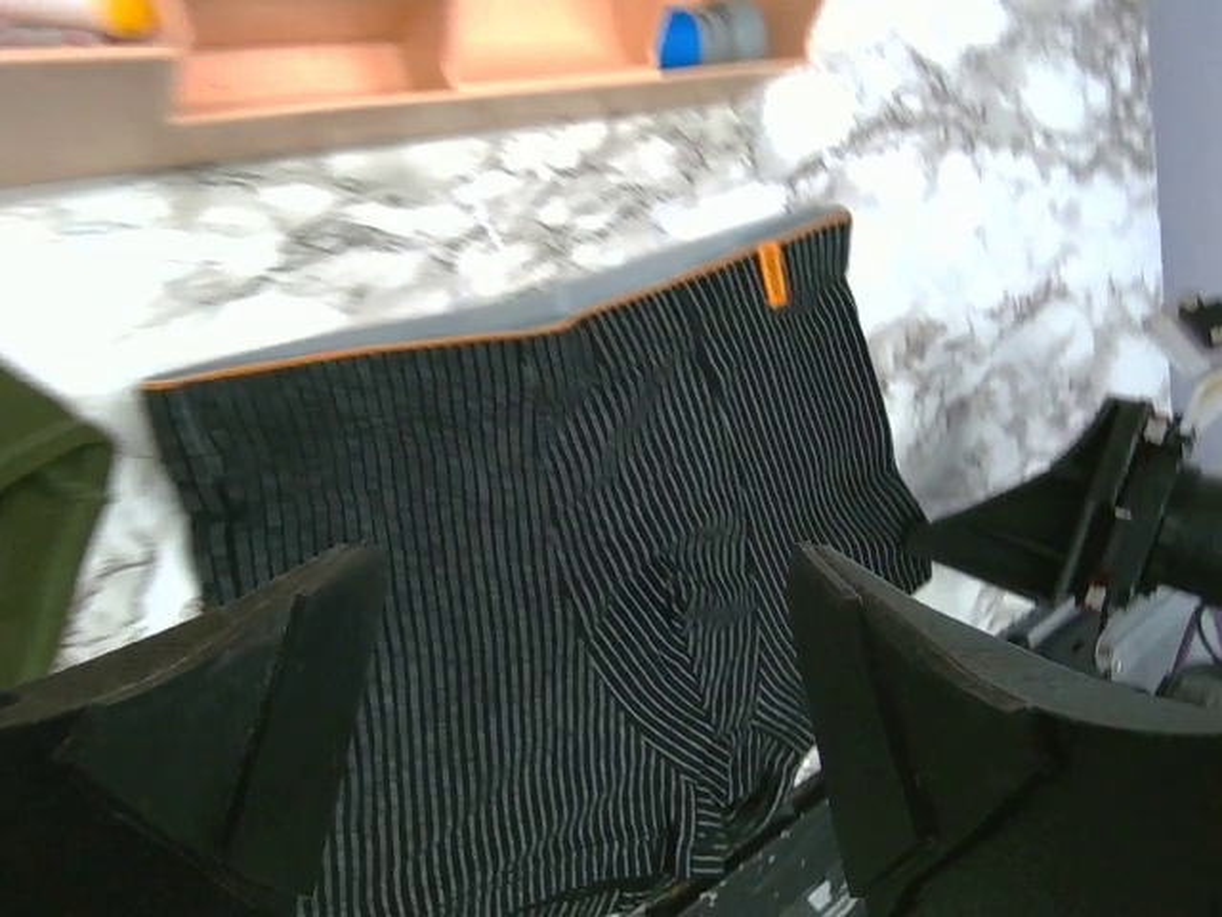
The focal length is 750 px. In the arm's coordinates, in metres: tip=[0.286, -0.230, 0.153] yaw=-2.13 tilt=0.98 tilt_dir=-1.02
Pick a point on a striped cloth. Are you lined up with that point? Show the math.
Striped cloth: pixel (587, 495)
Where the gripper would land if lowered vertically: (384, 511)
Offset right in the picture ≈ 0.084 m
Offset up in the picture ≈ 0.002 m
Picture right, in the arm's axes = (cos(yaw), sin(yaw)) = (cos(-2.13), sin(-2.13)) = (-0.531, -0.848)
Picture up, in the arm's axes = (-sin(yaw), cos(yaw)) = (0.848, -0.531)
Move = offset right × picture right + offset up × picture up = 0.084 × (-0.531, -0.848) + 0.002 × (0.848, -0.531) = (-0.043, -0.072) m
New position = tip + move = (0.286, -0.230) + (-0.043, -0.072) = (0.243, -0.302) m
Distance to move = √((-0.043)² + (-0.072)²) = 0.084 m
Lined up (within 0.02 m)? 0.084 ≥ 0.02, so no
